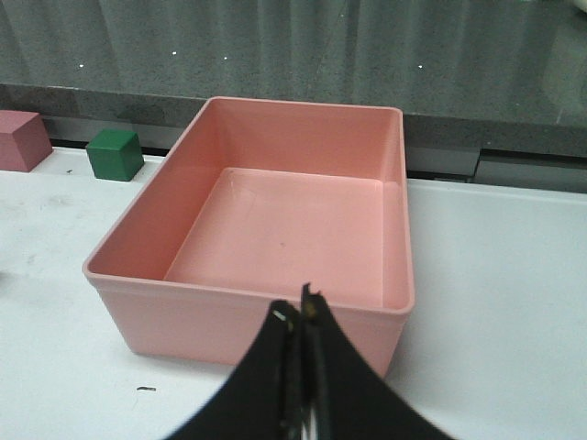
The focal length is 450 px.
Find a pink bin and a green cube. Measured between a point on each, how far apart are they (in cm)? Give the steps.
Pink bin: pixel (276, 196), depth ≈ 56.8 cm
Green cube: pixel (115, 155), depth ≈ 57.6 cm
Difference across the image ≈ 21.2 cm
Depth difference = 57.6 - 56.8 = 0.8 cm
Straight-line distance = √(difference across the image² + depth difference²) = √(21.2² + 0.8²) = 21.2 cm
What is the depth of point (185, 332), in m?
0.356
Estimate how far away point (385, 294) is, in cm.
42.5
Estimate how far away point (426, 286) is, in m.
0.453
